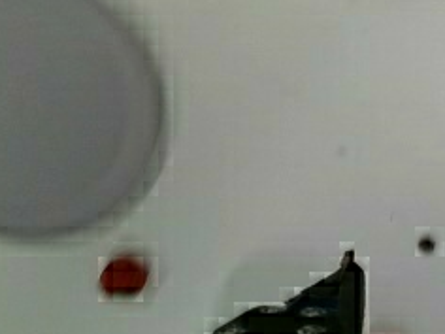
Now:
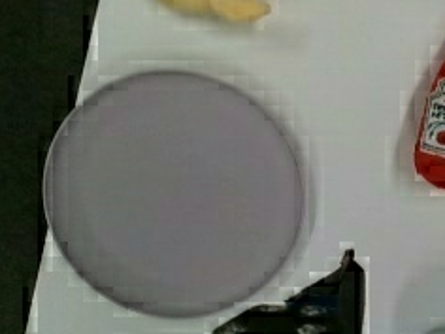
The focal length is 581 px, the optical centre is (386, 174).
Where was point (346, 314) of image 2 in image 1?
on the gripper
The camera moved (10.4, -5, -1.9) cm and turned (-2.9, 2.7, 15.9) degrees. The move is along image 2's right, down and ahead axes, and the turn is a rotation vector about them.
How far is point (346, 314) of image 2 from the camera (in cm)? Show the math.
In image 1: it moves with the camera, so can't triangulate
Estimated depth ≈ 12.5 cm
